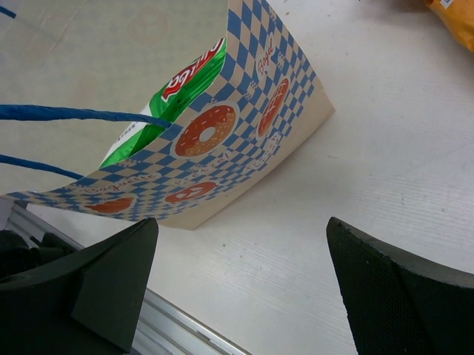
From the TCP, which is closer: the green packet located at (193, 80) or the orange-yellow packet located at (456, 12)? Answer in a sentence. Answer: Looking at the green packet located at (193, 80) and the orange-yellow packet located at (456, 12), the one closer to the robot's fingers is the green packet.
